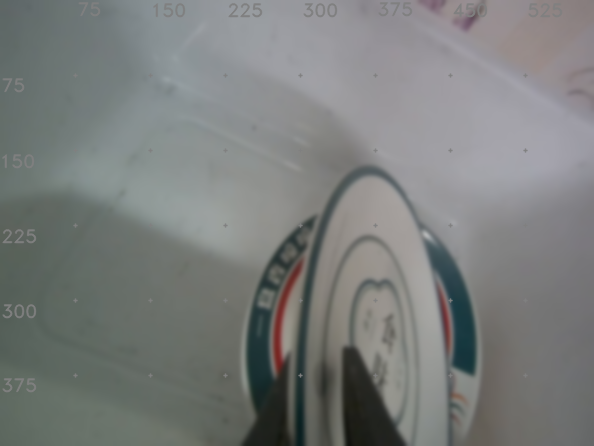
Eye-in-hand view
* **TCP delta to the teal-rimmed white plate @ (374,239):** 30 mm right; 16 mm up; 59 mm forward
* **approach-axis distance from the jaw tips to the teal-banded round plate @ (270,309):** 59 mm
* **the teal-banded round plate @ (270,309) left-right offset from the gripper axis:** 33 mm left
